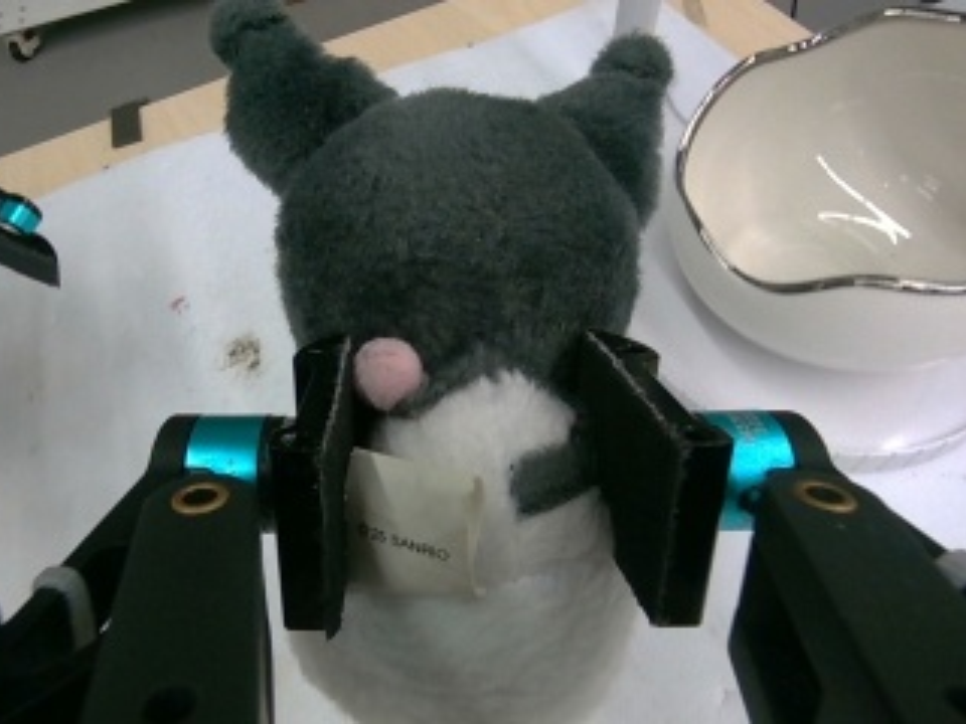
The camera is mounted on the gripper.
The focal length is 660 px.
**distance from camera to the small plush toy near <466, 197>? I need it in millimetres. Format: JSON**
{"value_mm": 96}

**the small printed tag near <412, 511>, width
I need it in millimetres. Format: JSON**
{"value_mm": 17}

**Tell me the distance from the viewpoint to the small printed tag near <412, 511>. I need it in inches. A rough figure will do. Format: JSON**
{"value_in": 3}

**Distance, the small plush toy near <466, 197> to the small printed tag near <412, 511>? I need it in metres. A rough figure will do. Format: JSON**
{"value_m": 0.05}

